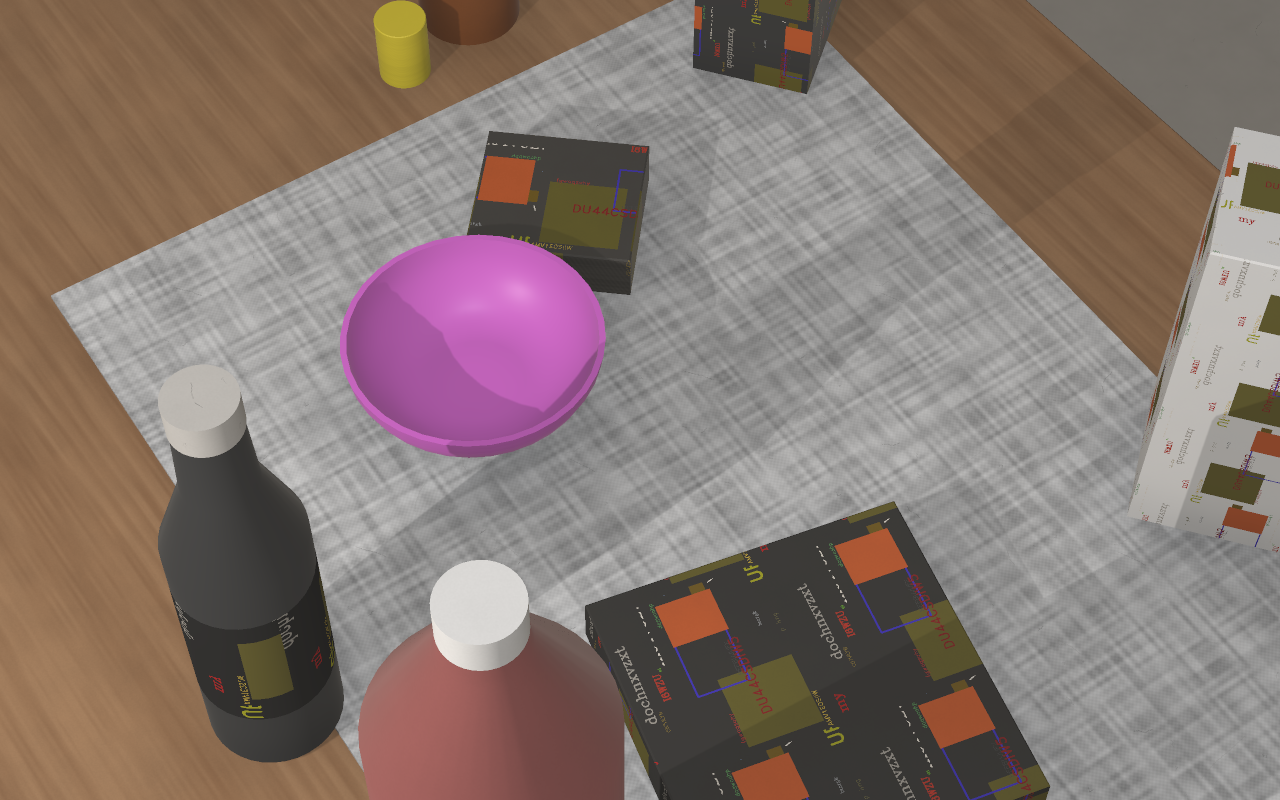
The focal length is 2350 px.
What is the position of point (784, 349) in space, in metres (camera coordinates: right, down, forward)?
(0.071, -0.025, 1.160)

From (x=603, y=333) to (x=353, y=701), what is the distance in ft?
0.692

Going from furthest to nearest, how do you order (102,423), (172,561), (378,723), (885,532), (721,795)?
(102,423) → (885,532) → (721,795) → (172,561) → (378,723)

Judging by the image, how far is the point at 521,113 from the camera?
125.1cm

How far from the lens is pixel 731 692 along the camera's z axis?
3.343ft

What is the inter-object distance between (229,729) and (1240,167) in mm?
488

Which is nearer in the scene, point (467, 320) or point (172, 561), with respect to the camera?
point (172, 561)

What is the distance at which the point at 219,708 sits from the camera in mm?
998

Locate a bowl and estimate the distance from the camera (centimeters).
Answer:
(473, 345), 115.6 centimeters

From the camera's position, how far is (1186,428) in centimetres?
103.8

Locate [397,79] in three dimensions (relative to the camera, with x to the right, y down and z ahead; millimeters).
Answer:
(-130, -171, 1259)

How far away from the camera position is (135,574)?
3.563 ft

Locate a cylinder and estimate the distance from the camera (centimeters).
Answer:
(402, 44), 123.7 centimeters

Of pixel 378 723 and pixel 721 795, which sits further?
pixel 721 795

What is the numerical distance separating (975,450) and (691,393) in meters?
0.139

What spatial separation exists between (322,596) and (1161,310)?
1.511ft

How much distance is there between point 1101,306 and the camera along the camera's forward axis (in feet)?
3.870

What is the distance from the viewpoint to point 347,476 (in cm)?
111.5

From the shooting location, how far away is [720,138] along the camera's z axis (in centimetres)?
124.1
